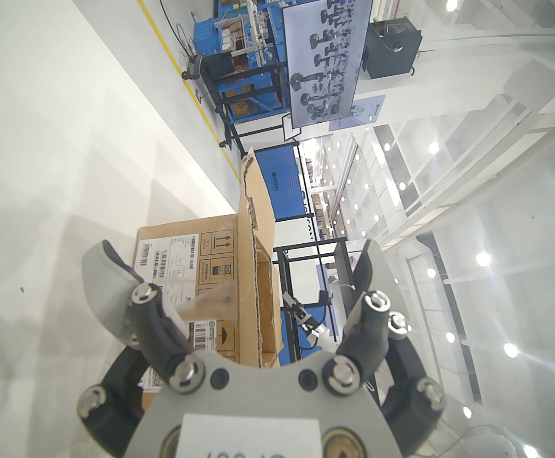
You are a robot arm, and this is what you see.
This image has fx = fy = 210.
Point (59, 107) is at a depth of 8 inches.
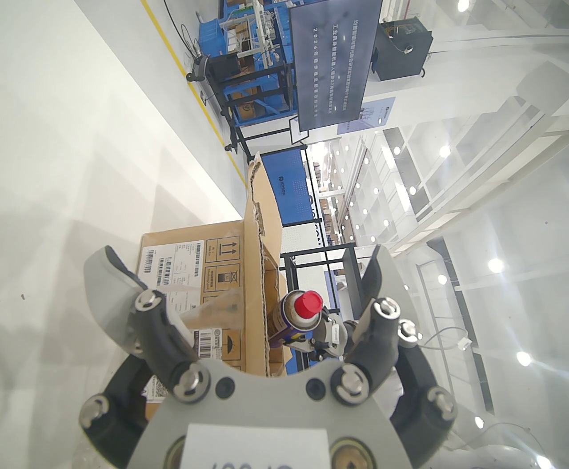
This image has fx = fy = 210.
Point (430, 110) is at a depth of 124 inches.
